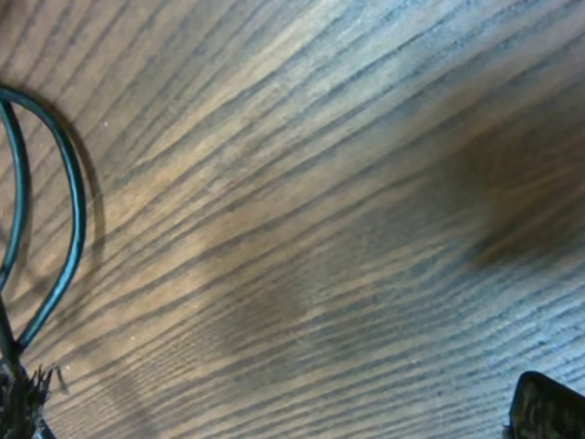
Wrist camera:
<question>Which one is more distant from the lens: the surface at (128, 262) or the surface at (413, 289)?</question>
<answer>surface at (128, 262)</answer>
<question>Can you tell me whether the surface at (237, 183) or the surface at (566, 205) is closer to the camera?</question>
<answer>surface at (566, 205)</answer>
<question>In this picture, how far from the camera is the surface at (151, 237) in cm?</question>
<answer>16.2</answer>
<question>Along the viewing direction, how far away is the surface at (6, 84) in cm?</question>
<answer>16.5</answer>
<question>Camera-to-surface at (507, 245) range in cm?</question>
<answer>12.3</answer>
<question>How far does the surface at (151, 237) sit from the surface at (413, 289) in cm?</question>
<answer>8.7</answer>
